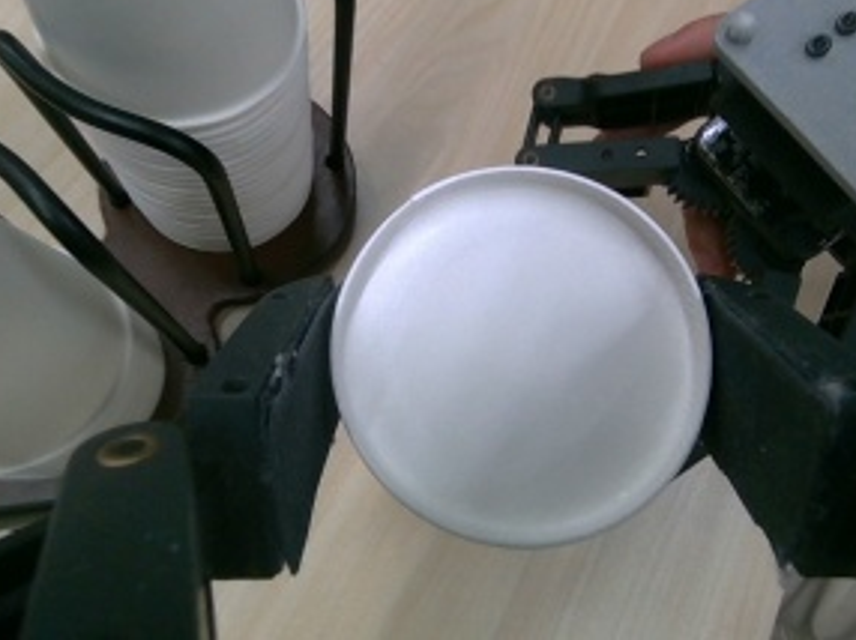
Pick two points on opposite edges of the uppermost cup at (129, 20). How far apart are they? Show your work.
Actual span ≈ 6.3 cm
Edges: (34, 20), (294, 20)
Apparent span = 294 − 34 = 260 px
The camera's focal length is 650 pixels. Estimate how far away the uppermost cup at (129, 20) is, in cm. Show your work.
Depth = focal length × actual span / apparent span = 650 × 6.3 / 260 = 15.8 cm
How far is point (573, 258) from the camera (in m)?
0.091
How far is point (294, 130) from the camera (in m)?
0.224
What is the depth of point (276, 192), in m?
0.245
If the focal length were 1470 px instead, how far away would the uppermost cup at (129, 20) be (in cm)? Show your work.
Depth = focal length × actual span / apparent span = 1470 × 6.3 / 260 = 35.6 cm
